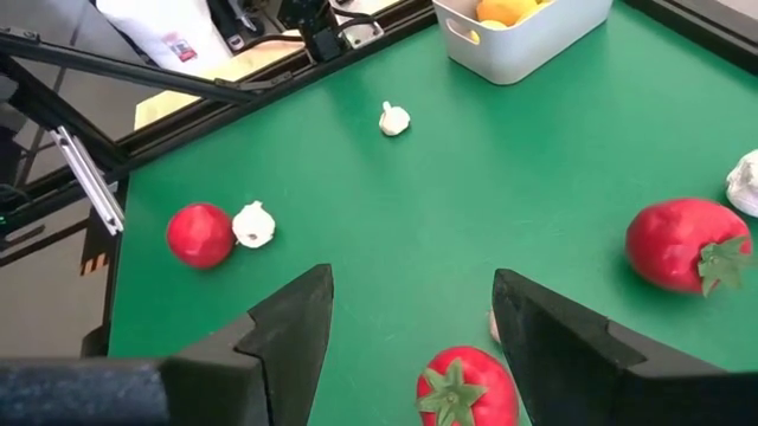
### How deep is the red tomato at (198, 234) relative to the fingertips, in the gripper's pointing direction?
The fingertips would draw even with the red tomato at (198, 234) after a forward move of 26.6 cm.

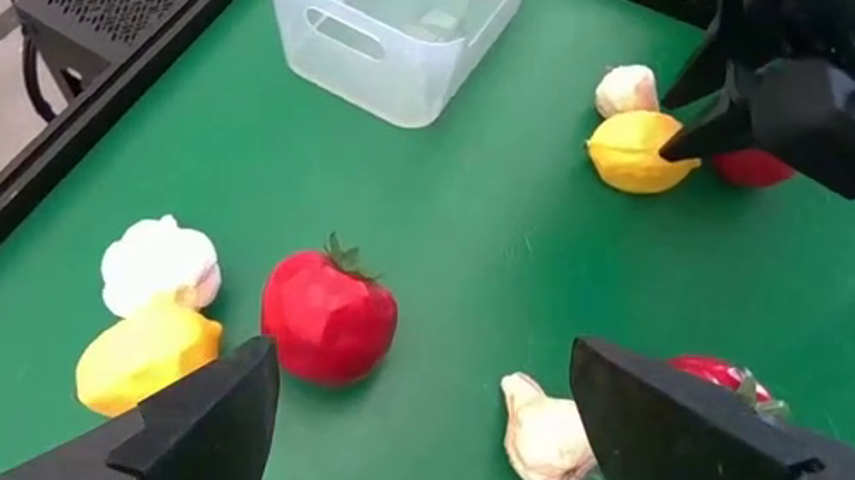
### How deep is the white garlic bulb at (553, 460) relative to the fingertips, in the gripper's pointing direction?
The fingertips would draw even with the white garlic bulb at (553, 460) after a forward move of 12.0 cm.

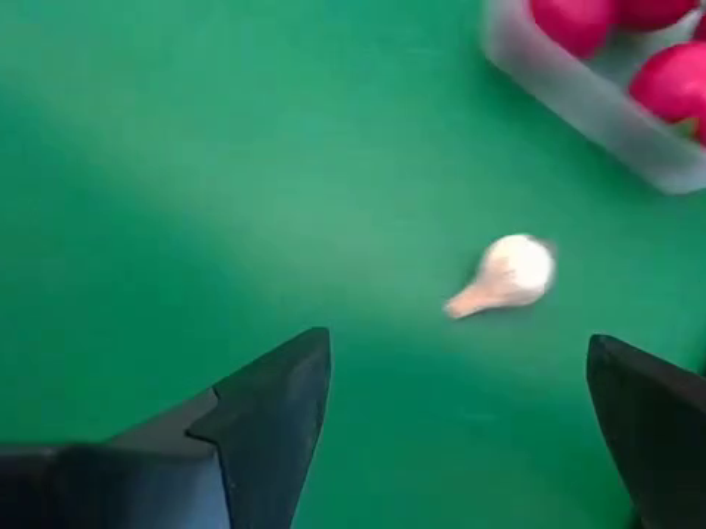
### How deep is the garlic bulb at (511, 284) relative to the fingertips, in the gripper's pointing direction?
The fingertips would draw even with the garlic bulb at (511, 284) after a forward move of 14.9 cm.

